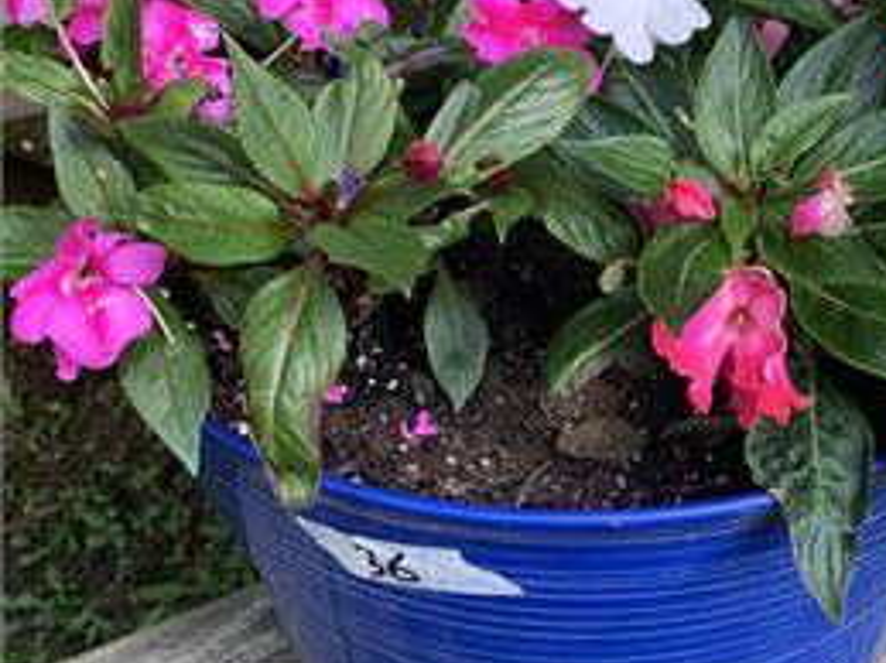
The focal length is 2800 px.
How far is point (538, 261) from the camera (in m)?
1.228
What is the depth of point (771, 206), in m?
1.086
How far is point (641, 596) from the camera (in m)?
1.112
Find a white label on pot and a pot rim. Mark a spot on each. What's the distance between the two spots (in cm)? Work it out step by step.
White label on pot: pixel (412, 565), depth ≈ 110.7 cm
Pot rim: pixel (549, 517), depth ≈ 106.3 cm
Gap in the image plane ≈ 5.8 cm
Depth gap = 110.7 - 106.3 = 4.4 cm
Total distance = √(gap in the image plane² + depth gap²) = √(5.8² + 4.4²) = 7.3 cm
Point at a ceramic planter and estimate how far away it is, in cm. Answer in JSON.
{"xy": [572, 637], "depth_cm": 113.6}
